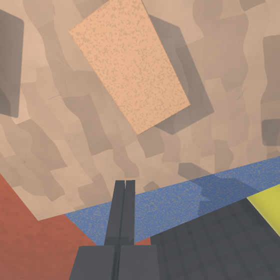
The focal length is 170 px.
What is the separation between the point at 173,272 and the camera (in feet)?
1.552

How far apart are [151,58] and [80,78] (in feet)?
0.312

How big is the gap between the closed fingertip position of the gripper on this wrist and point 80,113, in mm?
115

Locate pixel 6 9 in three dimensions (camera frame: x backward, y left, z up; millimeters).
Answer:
(-162, 126, 123)

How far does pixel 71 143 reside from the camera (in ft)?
0.732

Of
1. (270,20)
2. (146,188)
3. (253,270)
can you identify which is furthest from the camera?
(253,270)

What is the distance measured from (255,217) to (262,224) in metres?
0.023

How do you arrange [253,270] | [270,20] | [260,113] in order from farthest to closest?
[253,270] > [260,113] > [270,20]

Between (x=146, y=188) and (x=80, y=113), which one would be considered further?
(x=146, y=188)

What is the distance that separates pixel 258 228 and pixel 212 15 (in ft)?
1.721

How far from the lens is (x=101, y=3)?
0.537ft

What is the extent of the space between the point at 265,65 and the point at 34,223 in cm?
149.3

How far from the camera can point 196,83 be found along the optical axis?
0.200m

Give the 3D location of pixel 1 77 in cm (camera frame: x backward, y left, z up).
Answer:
(-18.6, 15.1, 6.8)

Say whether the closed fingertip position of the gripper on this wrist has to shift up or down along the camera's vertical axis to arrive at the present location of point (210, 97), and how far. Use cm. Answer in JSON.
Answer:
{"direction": "up", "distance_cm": 9.1}

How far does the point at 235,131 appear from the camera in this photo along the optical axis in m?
0.229

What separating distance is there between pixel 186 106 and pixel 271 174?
0.705 feet

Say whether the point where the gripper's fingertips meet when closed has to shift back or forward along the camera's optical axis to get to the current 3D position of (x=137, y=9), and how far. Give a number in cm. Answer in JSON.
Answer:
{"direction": "back", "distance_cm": 2.0}

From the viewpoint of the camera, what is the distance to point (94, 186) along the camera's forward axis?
25.5cm

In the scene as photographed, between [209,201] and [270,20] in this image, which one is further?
[209,201]

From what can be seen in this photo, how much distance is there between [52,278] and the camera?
1.483 meters

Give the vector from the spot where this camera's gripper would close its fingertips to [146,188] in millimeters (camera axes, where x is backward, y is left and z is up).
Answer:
(-122, -22, -36)

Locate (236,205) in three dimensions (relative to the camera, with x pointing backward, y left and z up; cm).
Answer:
(-53.9, -30.3, -20.7)

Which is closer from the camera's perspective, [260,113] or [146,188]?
[260,113]

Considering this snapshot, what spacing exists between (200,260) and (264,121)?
427 mm

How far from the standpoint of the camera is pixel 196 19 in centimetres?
17.3

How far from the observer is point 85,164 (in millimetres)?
238
